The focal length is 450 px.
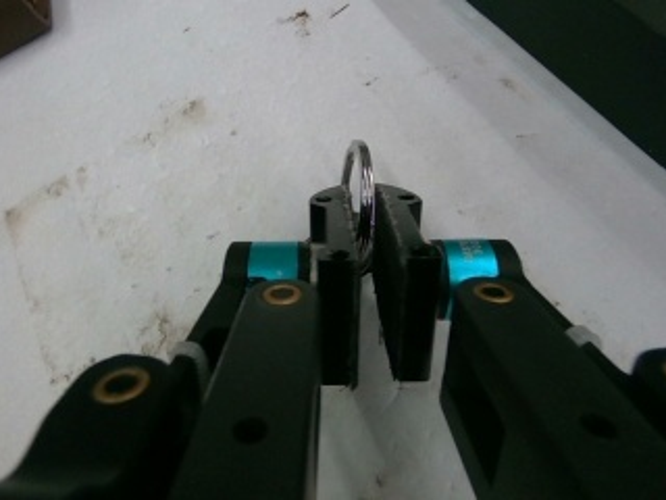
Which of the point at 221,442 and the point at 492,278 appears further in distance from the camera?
the point at 492,278

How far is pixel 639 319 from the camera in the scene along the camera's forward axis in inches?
4.05

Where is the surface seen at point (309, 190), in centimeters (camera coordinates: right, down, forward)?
(-0.7, -1.7, 13.1)

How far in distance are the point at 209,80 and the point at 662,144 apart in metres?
0.135

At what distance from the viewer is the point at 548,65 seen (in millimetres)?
131

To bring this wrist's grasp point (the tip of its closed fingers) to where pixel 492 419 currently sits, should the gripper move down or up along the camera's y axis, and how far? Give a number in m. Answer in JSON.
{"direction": "down", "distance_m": 0.019}

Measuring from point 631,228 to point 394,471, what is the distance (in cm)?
8.1

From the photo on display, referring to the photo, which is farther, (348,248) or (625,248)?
(625,248)

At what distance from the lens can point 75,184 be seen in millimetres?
147

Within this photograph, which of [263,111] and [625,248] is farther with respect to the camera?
[263,111]

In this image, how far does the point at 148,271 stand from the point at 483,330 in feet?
0.322

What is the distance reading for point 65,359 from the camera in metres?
0.123

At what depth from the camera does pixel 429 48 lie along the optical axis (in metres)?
0.143

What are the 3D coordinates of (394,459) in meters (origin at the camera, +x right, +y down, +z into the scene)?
(0.014, 0.046, 0.100)

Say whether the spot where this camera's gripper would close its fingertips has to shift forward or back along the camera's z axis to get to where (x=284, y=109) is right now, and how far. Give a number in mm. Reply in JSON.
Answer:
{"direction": "forward", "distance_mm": 31}

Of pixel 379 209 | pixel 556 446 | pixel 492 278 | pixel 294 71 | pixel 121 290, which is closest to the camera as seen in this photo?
pixel 556 446

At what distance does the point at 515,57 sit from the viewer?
13.6cm

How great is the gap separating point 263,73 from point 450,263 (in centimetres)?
10.2

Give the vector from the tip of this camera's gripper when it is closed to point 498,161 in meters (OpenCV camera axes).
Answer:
(0.038, -0.031, 0.011)

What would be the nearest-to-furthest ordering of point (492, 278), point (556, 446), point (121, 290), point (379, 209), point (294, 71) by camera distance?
point (556, 446) < point (492, 278) < point (379, 209) < point (121, 290) < point (294, 71)

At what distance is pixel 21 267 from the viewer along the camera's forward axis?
0.138 m

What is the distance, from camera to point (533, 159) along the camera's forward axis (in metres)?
0.122

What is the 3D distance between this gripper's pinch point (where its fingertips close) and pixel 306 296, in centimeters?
4.0

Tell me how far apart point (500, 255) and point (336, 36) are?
0.341ft

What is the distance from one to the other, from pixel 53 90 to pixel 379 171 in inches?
5.11

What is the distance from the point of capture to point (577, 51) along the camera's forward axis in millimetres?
118

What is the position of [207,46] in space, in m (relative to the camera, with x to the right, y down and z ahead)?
(-0.045, -0.073, 0.161)
